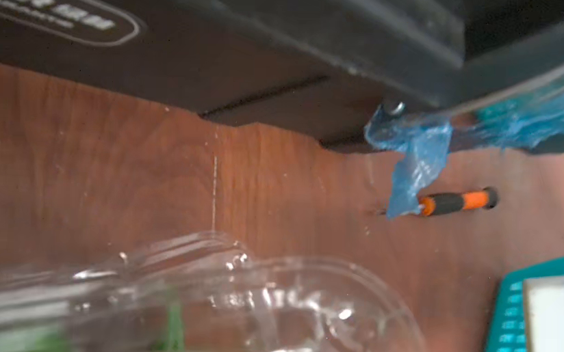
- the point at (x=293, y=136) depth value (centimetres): 22.5
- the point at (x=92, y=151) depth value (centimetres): 16.0
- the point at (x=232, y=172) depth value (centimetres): 19.8
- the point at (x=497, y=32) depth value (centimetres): 9.6
